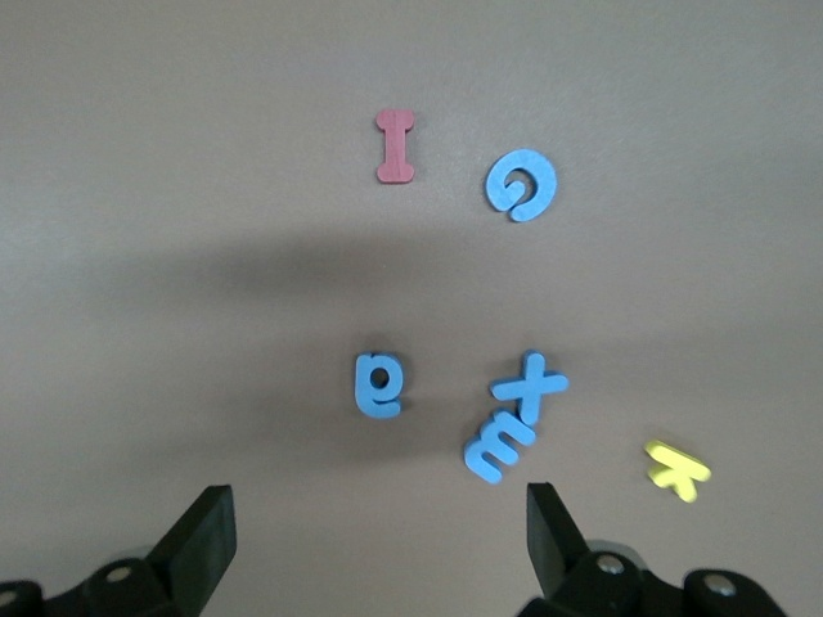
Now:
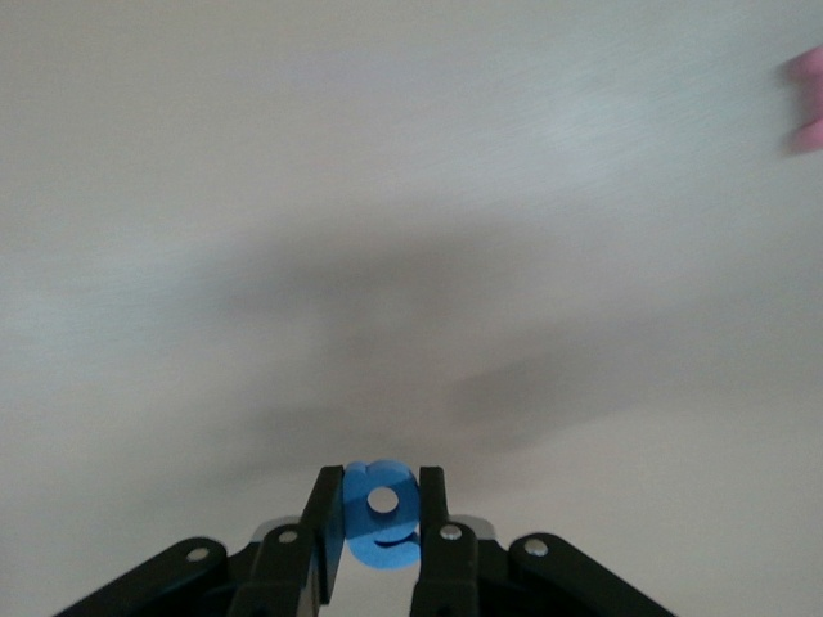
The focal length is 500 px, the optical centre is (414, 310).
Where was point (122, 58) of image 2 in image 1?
out of view
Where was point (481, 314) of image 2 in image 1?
[180, 260]
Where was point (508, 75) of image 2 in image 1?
[212, 73]
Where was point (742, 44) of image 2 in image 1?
[385, 84]
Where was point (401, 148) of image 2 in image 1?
[125, 115]
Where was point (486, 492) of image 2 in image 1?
[177, 408]
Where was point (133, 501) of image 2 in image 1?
out of view
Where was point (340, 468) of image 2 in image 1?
on the gripper
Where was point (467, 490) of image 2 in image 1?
[162, 404]
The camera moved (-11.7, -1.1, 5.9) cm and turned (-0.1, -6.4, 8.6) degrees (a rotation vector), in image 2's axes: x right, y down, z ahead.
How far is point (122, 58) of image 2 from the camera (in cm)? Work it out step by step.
In image 1: out of view, so can't triangulate
Depth by eye ≈ 18.8 cm
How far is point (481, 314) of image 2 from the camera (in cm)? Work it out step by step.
In image 1: (180, 260)
Lens distortion: small
Without the rotation = (180, 260) rotated by (0.1, 6.4, -8.6) degrees = (240, 291)
Disparity in x = 240 − 481 = -241 px
Pixels from centre = 240 − 414 = -174 px
Depth = (focal length × move right − pixels from centre × move ahead) ÷ disparity = (500 × (-11.7) − (-174) × 5.9) ÷ (-241) = (-5850 − (-1026.6)) ÷ (-241) = -4823.4 ÷ (-241) = 20.0 cm
